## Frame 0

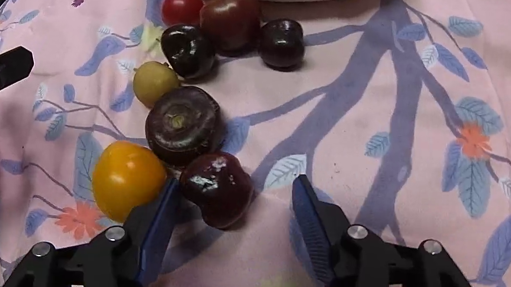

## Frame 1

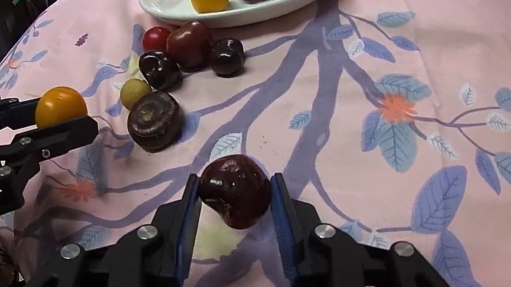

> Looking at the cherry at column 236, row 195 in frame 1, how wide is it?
3.1 cm.
